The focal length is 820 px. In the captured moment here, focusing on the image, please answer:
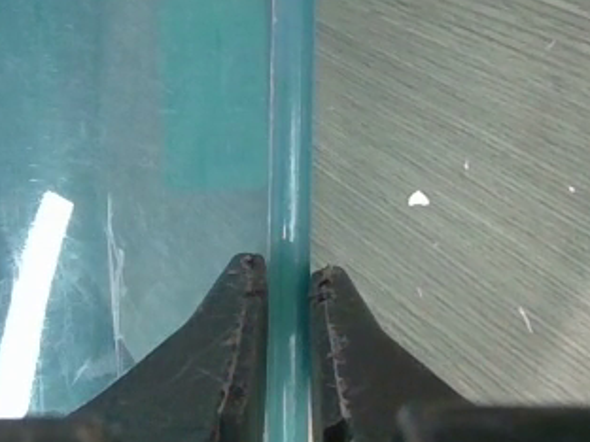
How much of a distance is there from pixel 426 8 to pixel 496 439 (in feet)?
1.000

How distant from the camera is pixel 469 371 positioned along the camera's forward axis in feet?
1.039

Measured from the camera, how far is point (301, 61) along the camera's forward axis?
5.69 inches

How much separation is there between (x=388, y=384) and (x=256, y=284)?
0.043m

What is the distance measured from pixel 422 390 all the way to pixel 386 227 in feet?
0.844

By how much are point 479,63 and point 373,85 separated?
2.15 inches

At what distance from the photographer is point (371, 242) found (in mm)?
350

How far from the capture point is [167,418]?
0.257 ft

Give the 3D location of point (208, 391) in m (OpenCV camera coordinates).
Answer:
(-0.009, 0.018, 0.086)

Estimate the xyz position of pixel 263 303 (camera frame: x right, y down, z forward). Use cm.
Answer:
(-0.5, 1.3, 12.8)

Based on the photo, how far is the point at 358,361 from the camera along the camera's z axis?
95 mm

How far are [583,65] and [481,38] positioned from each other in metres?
0.044

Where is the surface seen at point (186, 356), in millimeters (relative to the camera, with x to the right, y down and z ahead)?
(-13, 16, 97)

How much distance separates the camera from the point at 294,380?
0.121 metres

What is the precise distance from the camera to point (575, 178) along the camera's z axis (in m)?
0.278

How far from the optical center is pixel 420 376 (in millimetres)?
92

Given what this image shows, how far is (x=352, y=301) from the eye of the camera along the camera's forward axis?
0.119 metres
